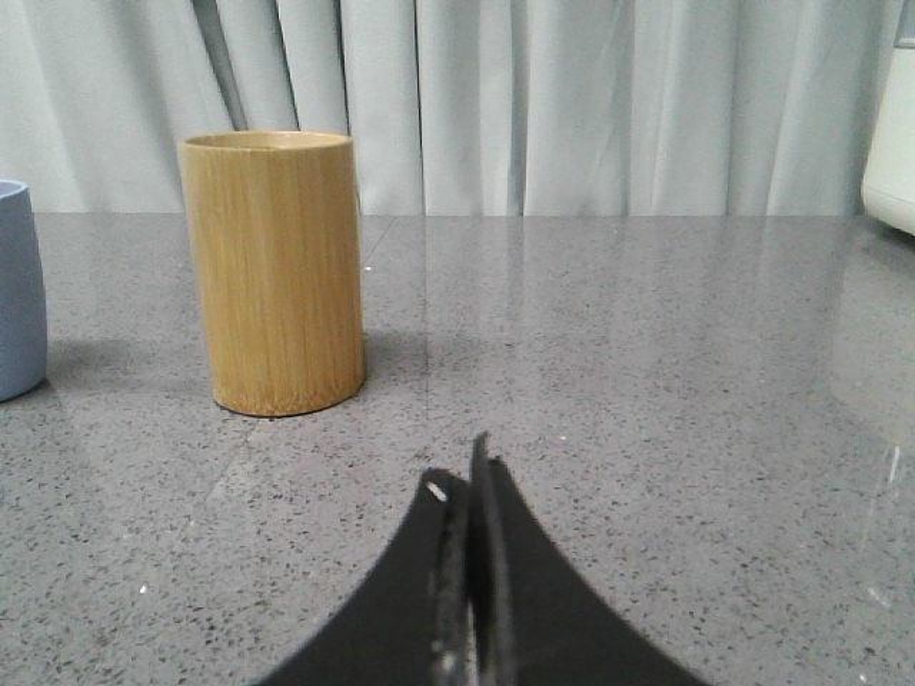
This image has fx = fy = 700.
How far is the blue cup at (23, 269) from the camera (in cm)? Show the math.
True span ≈ 10.9 cm
Edges: (23, 183), (23, 392)
Span in pixels = 392 - 183 = 209 px
Distance = focal length * true span / span in pixels = 700 * 10.9 / 209 = 36.5 cm
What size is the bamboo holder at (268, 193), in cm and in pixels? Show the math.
True span ≈ 14.8 cm
Edges: (265, 132), (287, 414)
Span in pixels = sqrt((287 - 265)^2 + (414 - 132)^2) = 283 px
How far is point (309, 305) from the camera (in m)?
0.335
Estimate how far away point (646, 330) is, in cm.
45.3
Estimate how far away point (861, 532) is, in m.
0.264
